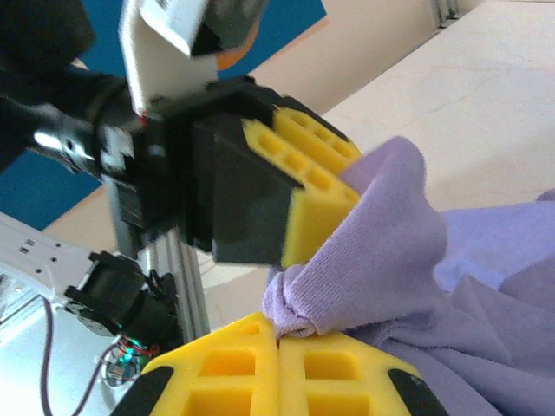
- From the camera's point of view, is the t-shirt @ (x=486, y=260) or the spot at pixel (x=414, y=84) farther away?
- The spot at pixel (x=414, y=84)
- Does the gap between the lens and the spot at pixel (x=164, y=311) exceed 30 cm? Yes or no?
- Yes
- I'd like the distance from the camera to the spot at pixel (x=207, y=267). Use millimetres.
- 539 mm
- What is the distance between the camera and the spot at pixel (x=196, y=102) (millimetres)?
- 136 mm
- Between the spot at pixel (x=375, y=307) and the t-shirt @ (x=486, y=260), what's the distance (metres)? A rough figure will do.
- 0.24 m
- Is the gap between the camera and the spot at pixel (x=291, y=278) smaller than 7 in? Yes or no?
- Yes
